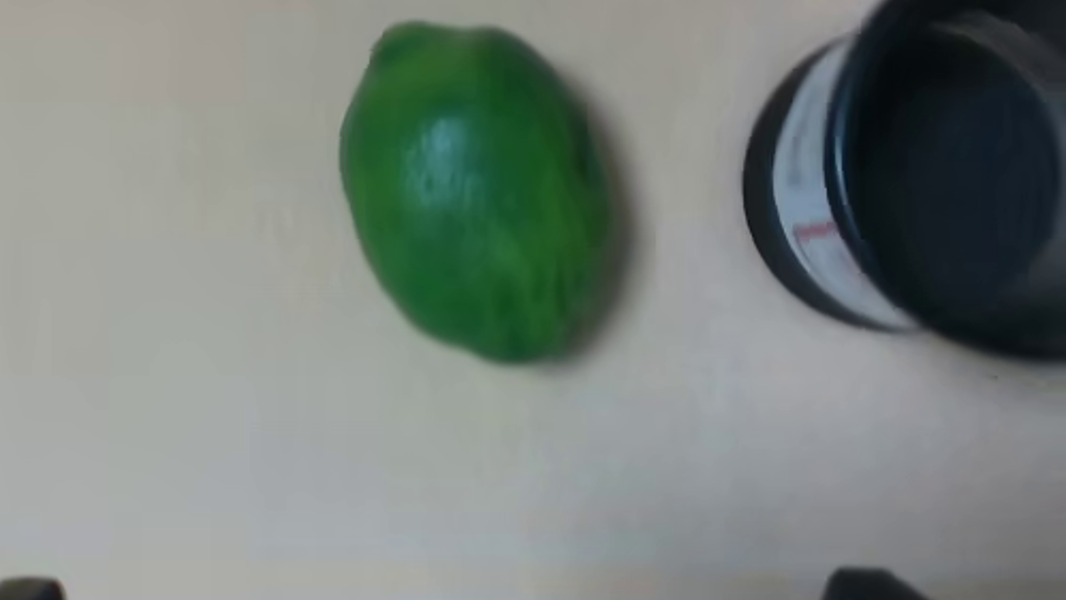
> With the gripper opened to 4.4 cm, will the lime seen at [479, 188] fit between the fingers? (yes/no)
no
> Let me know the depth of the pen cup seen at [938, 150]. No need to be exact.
around 24 cm
